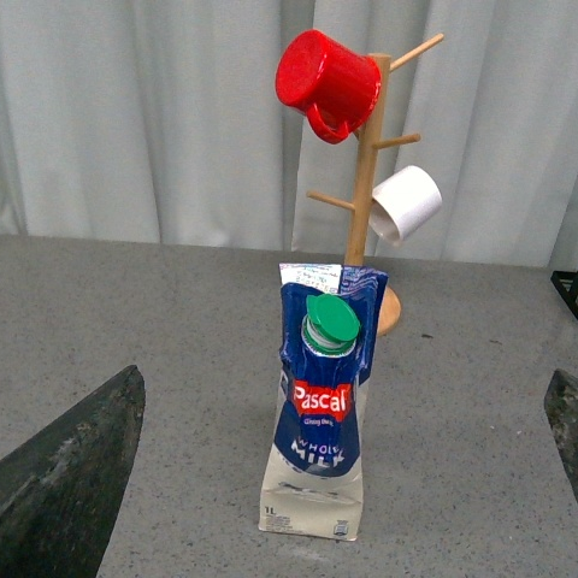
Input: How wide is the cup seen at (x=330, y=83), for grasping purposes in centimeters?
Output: 9.3 cm
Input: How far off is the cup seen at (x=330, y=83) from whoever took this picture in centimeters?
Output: 40.4 cm
